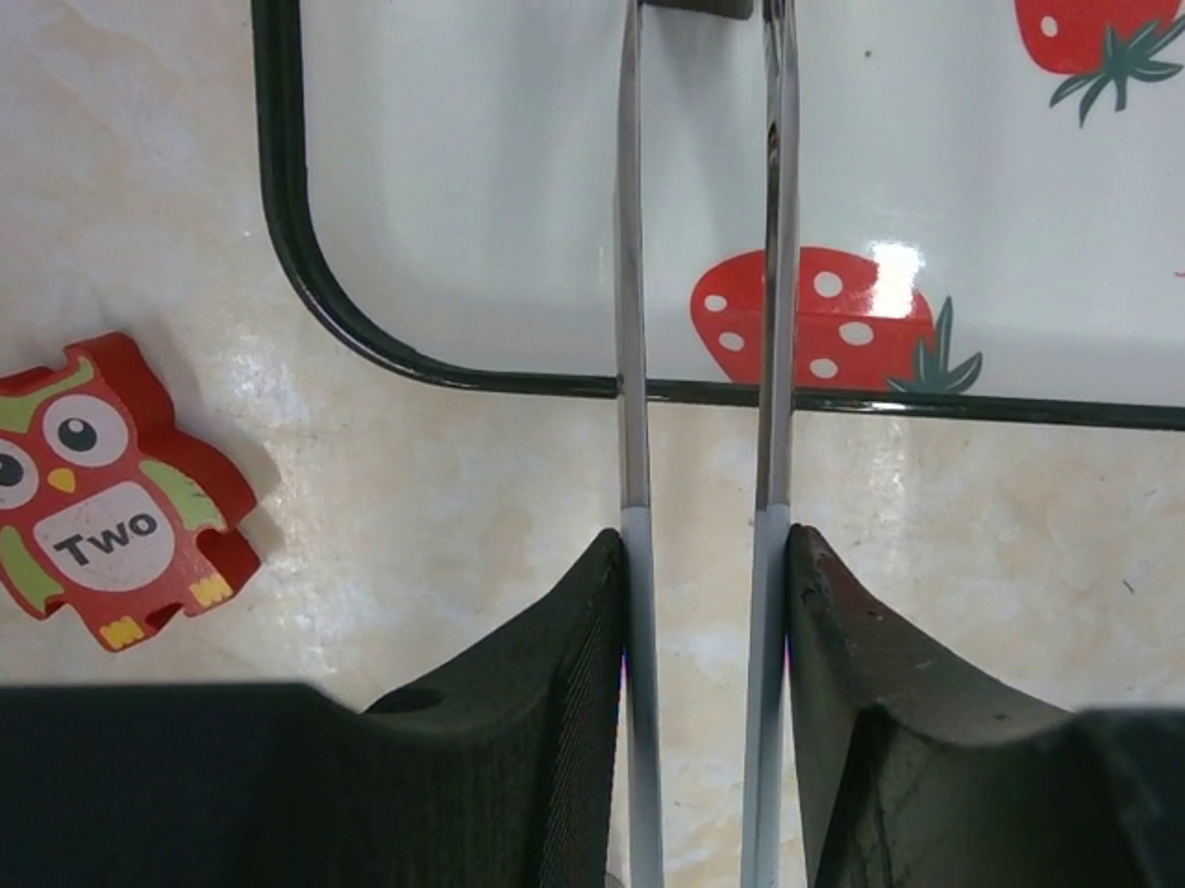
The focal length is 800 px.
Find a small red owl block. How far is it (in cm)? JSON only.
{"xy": [110, 500], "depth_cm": 18.9}
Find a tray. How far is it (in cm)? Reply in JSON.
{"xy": [1172, 254], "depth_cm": 22.6}
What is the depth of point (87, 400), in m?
0.182
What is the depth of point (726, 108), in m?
0.198
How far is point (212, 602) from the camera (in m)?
0.200
